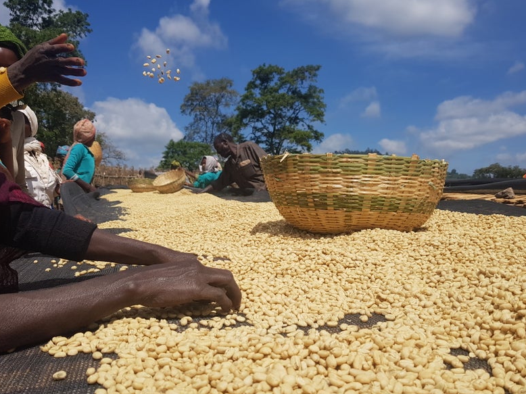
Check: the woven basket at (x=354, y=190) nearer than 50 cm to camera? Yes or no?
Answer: no
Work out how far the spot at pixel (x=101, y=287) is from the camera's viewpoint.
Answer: 60.3 cm
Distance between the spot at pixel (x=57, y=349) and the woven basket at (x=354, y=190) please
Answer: 67.8 cm
